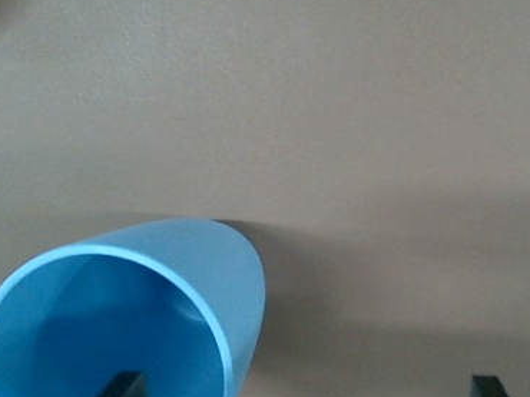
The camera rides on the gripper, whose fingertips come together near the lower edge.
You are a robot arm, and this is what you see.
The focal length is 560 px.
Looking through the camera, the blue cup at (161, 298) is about 26.6 cm away.
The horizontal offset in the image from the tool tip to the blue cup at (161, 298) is 7.9 cm to the left.
